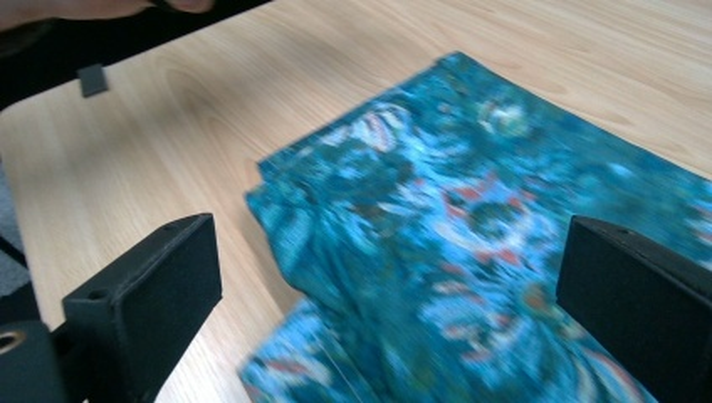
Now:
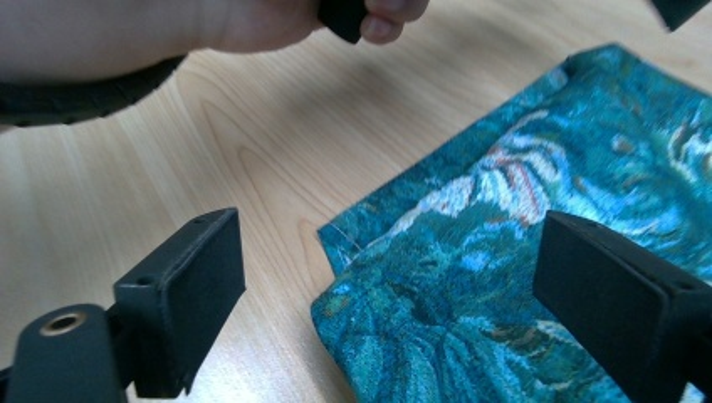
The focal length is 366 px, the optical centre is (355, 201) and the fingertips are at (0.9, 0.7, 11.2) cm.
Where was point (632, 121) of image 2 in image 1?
[455, 96]
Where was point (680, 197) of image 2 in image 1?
[474, 138]
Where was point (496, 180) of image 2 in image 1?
[361, 127]
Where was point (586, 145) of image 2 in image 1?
[423, 108]
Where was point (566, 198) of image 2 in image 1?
[406, 138]
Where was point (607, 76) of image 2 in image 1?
[444, 70]
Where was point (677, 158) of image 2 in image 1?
[483, 118]
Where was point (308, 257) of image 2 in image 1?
[249, 179]
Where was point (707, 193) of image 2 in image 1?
[500, 139]
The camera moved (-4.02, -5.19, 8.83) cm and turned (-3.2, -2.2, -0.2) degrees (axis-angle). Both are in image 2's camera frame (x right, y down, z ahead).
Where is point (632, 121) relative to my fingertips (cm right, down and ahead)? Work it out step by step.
In image 1: (455, 96)
Lens distortion: small
With the camera's turn undone = (455, 96) rotated by (3.2, 2.2, 0.2) degrees = (473, 73)
Disparity in x = 473 - 632 = -159 px
Pixels from centre = 473 - 355 = 118 px
Depth = (focal length * move right - pixels from centre * move ahead) / disparity = (366 * (-4.02) - 118 * 8.83) / (-159) = (-1471.32 - 1041.94) / (-159) = -2513.26 / (-159) = 15.8 cm
Right of the camera = (x - centre x) * depth / focal length = (632 - 355) * 15.8 / 366 = 12.0 cm
Down from the camera = (y - centre y) * depth / focal length = (121 - 201) * 15.8 / 366 = -3.5 cm
Offset = (right, down, depth) - fingertips = (12.0, -3.5, 15.8) - (0.9, 0.7, 11.2) = (11.1, -4.2, 4.6) cm
Would closing now pinch that exact spot? no
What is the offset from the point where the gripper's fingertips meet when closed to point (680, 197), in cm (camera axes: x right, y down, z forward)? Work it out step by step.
In image 1: (474, 138)
Lens distortion: small
With the camera's turn undone = (474, 138) rotated by (3.2, 2.2, 0.2) degrees = (491, 116)
Disparity in x = 491 - 680 = -189 px
Pixels from centre = 491 - 355 = 136 px
Depth = (focal length * move right - pixels from centre * move ahead) / disparity = (366 * (-4.02) - 136 * 8.83) / (-189) = (-1471.32 - 1200.88) / (-189) = -2672.2 / (-189) = 14.1 cm
Right of the camera: about 12.7 cm
Down from the camera: about -0.2 cm
Offset = (right, down, depth) - fingertips = (12.7, -0.2, 14.1) - (0.9, 0.7, 11.2) = (11.8, -0.9, 2.9) cm
Would closing now pinch that exact spot? no
